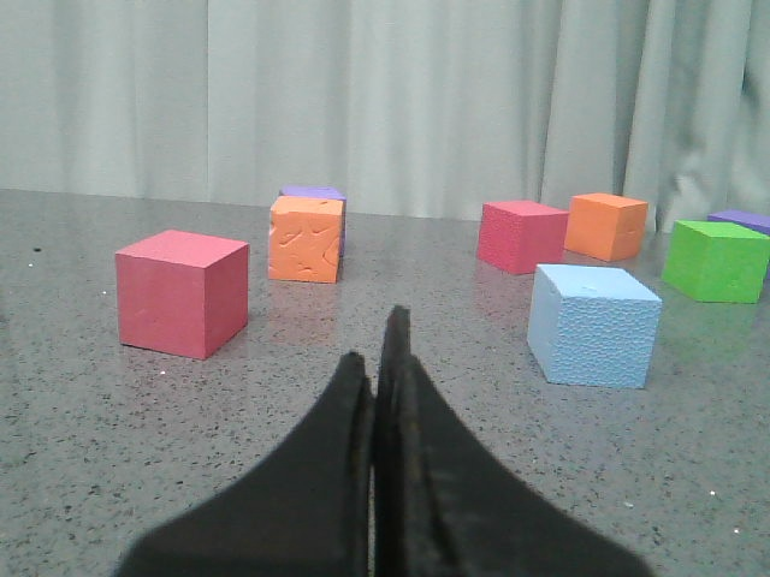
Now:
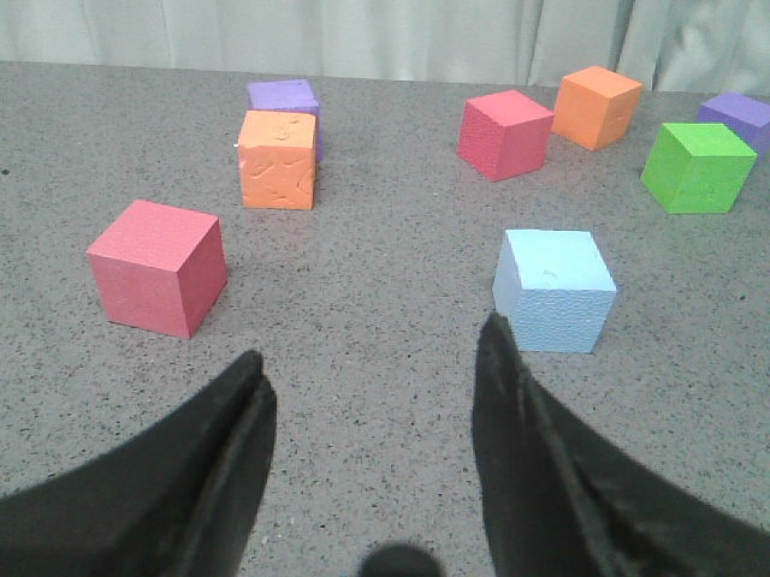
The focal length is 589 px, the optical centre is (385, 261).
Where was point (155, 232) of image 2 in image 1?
[186, 246]
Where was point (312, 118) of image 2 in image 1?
[340, 202]
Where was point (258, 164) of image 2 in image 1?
[287, 231]
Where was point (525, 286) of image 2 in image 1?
[564, 295]
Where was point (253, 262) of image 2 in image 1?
[275, 312]
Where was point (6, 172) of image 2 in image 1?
[38, 250]
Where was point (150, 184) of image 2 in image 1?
hidden
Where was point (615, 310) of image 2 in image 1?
[660, 360]
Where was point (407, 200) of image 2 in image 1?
[430, 281]
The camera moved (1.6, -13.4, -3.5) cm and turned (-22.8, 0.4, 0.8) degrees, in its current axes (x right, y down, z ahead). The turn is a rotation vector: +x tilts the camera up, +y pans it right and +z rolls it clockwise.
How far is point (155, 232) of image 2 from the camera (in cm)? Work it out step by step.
Same point in image 1: (186, 246)
Lens distortion: small
With the camera's turn undone = (186, 246) rotated by (22.8, -0.4, -0.8) degrees = (160, -2)
Parallax in y = -2 − 232 = -234 px
Pixels from centre = -2 − 261 = -263 px
Depth = (focal length × move down − pixels from centre × move ahead) ÷ parallax = (589 × (-13.4) − (-263) × (-3.5)) ÷ (-234) = (-7892.6 − 920.5) ÷ (-234) = -8813.1 ÷ (-234) = 37.7 cm
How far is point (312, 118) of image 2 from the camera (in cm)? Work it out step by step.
Same point in image 1: (340, 202)
Lens distortion: small
With the camera's turn undone = (340, 202) rotated by (22.8, -0.4, -0.8) degrees = (327, -58)
Parallax in y = -58 − 118 = -176 px
Pixels from centre = -58 − 261 = -319 px
Depth = (focal length × move down − pixels from centre × move ahead) ÷ parallax = (589 × (-13.4) − (-319) × (-3.5)) ÷ (-176) = (-7892.6 − 1116.5) ÷ (-176) = -9009.1 ÷ (-176) = 51.2 cm
